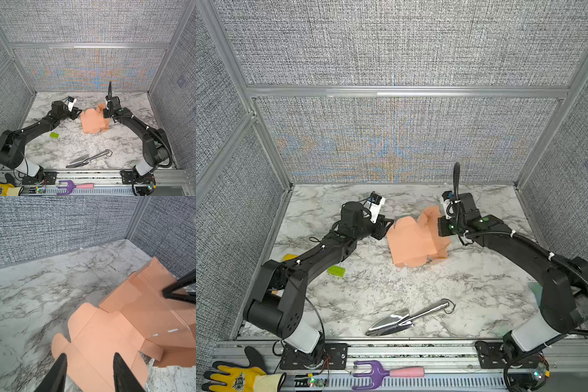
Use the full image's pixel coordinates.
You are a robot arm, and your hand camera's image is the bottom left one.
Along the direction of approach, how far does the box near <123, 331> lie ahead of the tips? 154 millimeters or so.
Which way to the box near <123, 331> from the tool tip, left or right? Easy: right.
